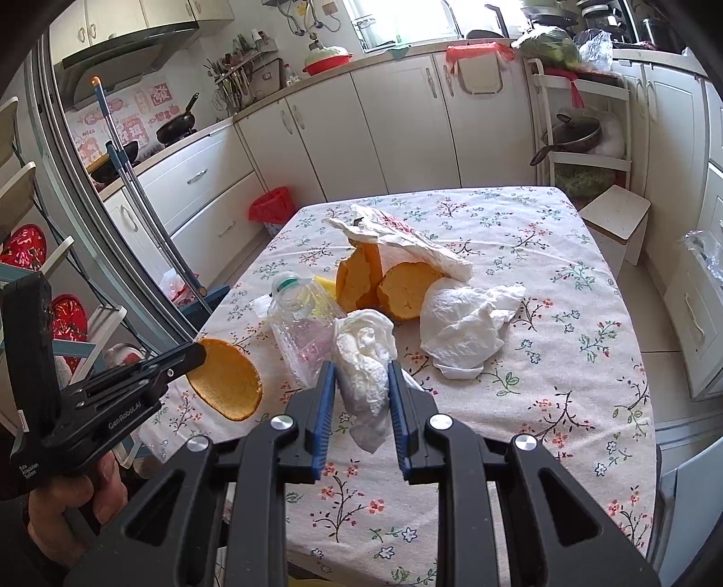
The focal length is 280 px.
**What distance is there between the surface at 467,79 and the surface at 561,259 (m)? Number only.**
0.913

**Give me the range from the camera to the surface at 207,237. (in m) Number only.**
1.203

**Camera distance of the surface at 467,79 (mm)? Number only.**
710

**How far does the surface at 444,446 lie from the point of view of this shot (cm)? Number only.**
6.8

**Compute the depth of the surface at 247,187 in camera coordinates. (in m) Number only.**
1.402

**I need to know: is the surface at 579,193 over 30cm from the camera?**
Yes.

